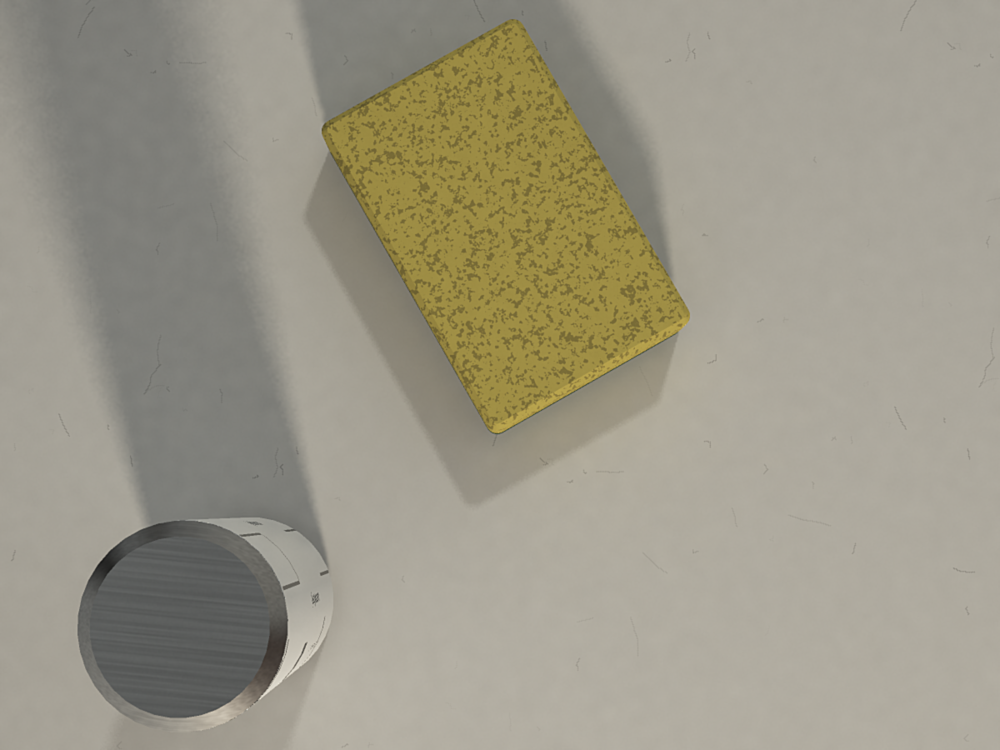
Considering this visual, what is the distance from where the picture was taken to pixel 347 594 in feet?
1.912

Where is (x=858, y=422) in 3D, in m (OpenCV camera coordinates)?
(0.117, 0.016, 0.587)

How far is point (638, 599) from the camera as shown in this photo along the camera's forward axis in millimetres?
583

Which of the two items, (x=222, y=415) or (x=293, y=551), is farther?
(x=222, y=415)

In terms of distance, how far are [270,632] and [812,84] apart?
0.270 meters

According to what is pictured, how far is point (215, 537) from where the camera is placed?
452mm

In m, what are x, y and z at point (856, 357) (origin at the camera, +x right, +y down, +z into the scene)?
(0.117, -0.006, 0.589)

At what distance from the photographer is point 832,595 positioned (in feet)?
1.912

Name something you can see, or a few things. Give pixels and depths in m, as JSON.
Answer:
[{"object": "sponge", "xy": [505, 226], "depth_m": 0.561}]

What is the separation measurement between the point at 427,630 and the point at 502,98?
172 mm

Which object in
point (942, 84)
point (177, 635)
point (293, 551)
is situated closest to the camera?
point (177, 635)

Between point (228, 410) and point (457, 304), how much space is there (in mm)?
87

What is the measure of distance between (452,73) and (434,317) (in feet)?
0.253

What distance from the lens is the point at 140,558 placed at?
0.450 meters

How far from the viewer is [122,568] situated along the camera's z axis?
450mm

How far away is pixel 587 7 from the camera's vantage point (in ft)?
1.959

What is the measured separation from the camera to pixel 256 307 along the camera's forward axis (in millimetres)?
590

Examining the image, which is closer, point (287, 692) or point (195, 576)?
point (195, 576)
